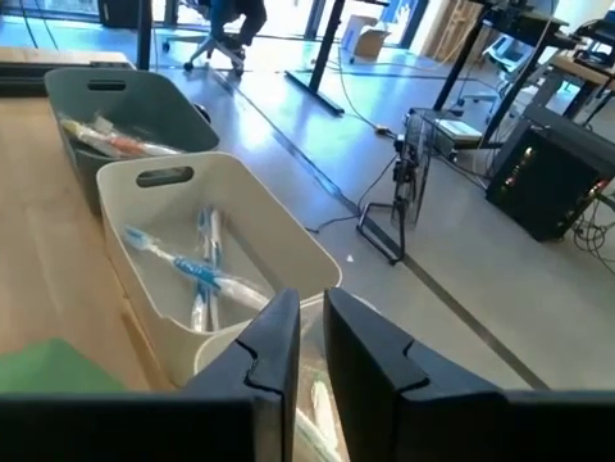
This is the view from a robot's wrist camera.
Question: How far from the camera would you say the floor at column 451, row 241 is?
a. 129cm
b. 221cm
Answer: b

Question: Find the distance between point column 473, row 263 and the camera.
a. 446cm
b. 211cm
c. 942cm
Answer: b

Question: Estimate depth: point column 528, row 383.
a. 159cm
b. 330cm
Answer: a

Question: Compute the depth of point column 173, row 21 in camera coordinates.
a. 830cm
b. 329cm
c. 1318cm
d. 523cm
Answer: b

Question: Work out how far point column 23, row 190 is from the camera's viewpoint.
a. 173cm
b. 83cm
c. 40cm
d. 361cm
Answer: c

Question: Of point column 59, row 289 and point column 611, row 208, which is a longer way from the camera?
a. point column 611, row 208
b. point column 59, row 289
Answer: a

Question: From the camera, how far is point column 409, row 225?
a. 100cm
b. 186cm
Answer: b

